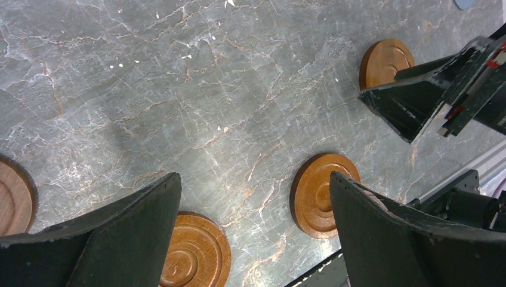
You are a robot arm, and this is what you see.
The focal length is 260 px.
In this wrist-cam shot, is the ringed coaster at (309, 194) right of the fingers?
Yes.
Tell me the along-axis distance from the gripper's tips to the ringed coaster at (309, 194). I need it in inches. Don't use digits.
Three inches.
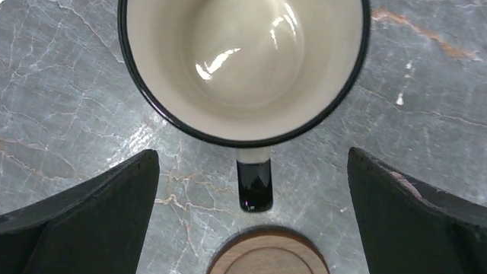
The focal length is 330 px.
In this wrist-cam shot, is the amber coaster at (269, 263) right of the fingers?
Yes.
